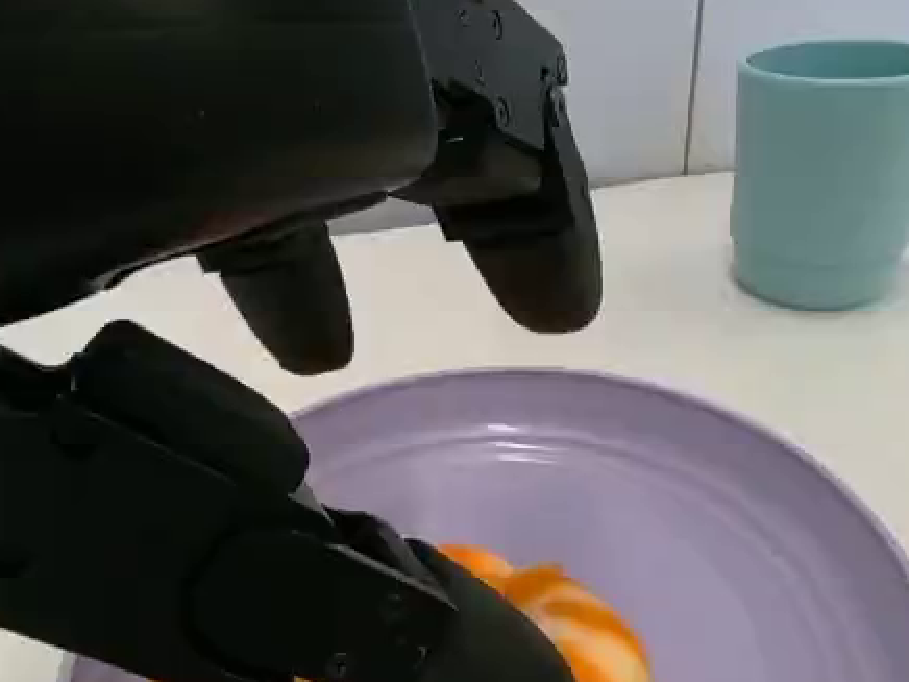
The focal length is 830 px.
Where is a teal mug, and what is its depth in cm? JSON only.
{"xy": [839, 122], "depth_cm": 31.2}
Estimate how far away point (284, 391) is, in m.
0.335
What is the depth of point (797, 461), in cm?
22.9
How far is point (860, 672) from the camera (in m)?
0.189
